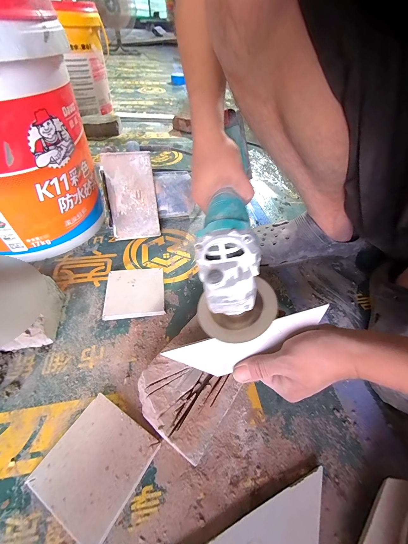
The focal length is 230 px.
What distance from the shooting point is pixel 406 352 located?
0.684 ft

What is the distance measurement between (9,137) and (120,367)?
35.1 cm

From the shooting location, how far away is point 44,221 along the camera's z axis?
1.350 feet

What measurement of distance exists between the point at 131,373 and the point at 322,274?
38.9 cm

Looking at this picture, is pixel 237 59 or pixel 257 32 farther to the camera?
pixel 237 59

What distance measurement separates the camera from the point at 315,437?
0.924ft

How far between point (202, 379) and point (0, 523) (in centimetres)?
23.3

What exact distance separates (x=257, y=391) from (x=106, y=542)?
0.212m

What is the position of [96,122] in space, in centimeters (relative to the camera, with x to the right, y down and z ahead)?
(-42.1, -58.8, 90.9)

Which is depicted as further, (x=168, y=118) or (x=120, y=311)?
(x=168, y=118)

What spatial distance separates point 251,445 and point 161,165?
30.18 inches

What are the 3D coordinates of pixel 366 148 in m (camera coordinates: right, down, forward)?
(0.178, -0.136, 0.255)

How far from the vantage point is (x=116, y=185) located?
0.478 meters

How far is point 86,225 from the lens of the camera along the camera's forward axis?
48.3 cm

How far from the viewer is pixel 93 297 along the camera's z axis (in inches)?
15.91

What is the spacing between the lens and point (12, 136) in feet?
1.042

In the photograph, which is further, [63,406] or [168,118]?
[168,118]

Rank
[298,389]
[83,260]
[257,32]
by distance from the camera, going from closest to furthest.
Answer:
[257,32], [298,389], [83,260]

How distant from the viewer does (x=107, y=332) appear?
362mm

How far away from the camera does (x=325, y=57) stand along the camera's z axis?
7.52 inches

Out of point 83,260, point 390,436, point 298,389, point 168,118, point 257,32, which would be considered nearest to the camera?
point 257,32

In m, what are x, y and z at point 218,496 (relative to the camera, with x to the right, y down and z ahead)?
(0.015, 0.236, 0.244)

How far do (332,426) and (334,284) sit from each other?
0.811 feet
